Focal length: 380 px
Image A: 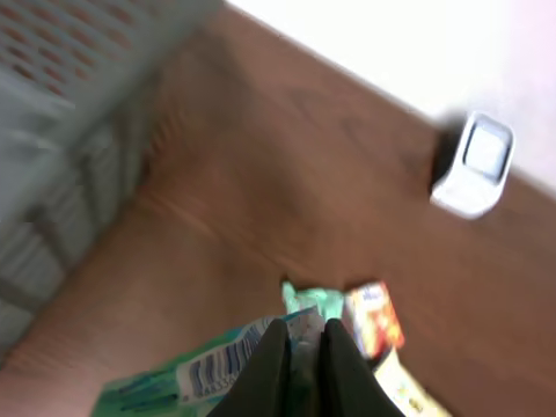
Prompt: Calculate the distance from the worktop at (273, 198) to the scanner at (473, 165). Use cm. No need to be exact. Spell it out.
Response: twenty-nine centimetres

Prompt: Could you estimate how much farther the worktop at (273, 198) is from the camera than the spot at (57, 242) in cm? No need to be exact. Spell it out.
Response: nineteen centimetres

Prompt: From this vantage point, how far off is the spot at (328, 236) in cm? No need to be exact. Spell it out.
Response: forty-eight centimetres

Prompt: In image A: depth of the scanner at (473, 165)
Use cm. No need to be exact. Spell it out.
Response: fifty-one centimetres

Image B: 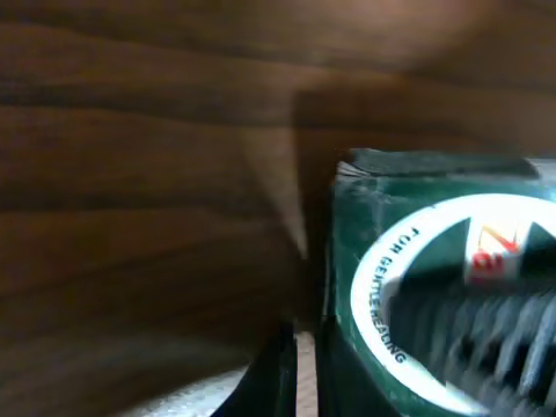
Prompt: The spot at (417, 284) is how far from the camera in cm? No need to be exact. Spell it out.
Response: seven centimetres

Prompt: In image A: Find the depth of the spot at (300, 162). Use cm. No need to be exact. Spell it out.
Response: fifty-one centimetres

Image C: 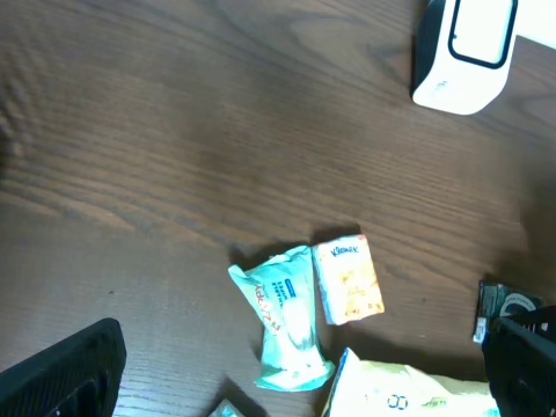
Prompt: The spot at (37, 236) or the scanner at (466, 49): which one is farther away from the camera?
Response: the scanner at (466, 49)

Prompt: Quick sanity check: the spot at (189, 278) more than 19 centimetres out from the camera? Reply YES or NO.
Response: YES

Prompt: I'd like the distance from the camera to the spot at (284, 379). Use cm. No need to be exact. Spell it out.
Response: thirty centimetres

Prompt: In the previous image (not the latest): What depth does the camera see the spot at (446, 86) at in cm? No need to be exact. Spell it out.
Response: ten centimetres

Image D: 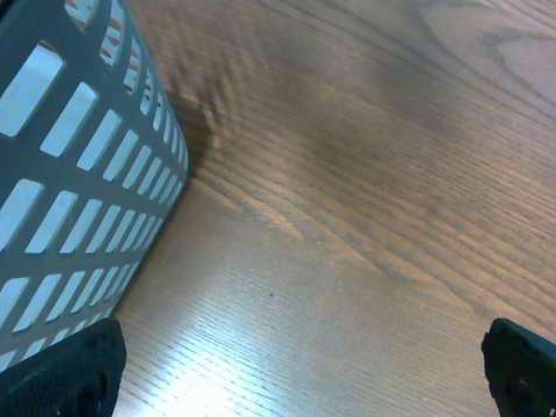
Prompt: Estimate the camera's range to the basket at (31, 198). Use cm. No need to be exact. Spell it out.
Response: thirteen centimetres

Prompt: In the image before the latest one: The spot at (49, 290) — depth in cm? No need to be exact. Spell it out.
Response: thirty-one centimetres

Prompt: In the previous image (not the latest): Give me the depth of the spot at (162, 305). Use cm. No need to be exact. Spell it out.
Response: thirty-three centimetres

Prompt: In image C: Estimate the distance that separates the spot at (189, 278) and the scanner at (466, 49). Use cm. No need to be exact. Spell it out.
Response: thirty-five centimetres

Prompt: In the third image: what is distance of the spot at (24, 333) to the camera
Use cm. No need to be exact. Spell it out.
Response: thirty centimetres

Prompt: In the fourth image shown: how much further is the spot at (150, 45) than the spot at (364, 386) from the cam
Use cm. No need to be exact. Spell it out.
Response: five centimetres

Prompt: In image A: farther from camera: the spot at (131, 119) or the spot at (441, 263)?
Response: the spot at (441, 263)

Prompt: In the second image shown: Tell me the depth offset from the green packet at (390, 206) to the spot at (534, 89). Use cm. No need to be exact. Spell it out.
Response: five centimetres

